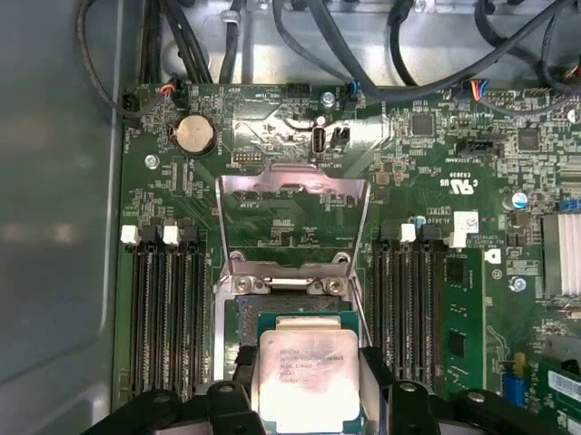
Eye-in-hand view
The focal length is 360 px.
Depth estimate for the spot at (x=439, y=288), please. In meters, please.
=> about 0.182 meters
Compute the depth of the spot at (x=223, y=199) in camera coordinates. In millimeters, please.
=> about 191 millimeters
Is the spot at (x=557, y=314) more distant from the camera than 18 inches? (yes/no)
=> no
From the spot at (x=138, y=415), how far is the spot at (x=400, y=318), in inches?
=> about 5.2 inches
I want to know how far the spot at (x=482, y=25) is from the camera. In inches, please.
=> about 7.3 inches
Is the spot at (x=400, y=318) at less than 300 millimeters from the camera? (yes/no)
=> yes
